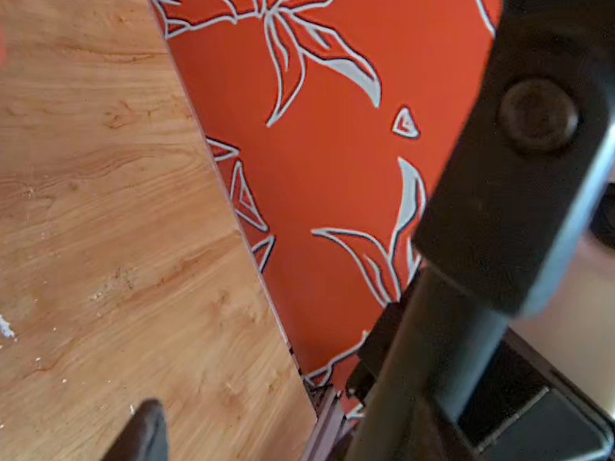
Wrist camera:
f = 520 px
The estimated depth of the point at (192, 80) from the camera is 798 mm.
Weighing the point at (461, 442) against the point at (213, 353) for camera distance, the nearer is the point at (461, 442).
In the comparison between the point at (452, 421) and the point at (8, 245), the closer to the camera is the point at (452, 421).
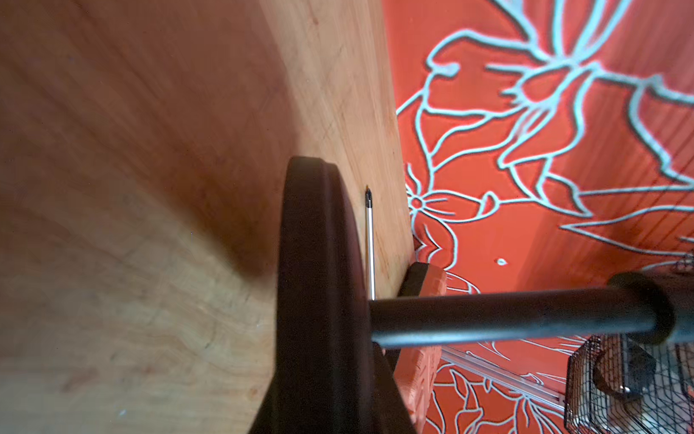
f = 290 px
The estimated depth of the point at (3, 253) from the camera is 67 mm.
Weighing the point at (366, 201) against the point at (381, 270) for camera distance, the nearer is the point at (366, 201).
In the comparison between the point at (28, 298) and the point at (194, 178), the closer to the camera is the point at (28, 298).
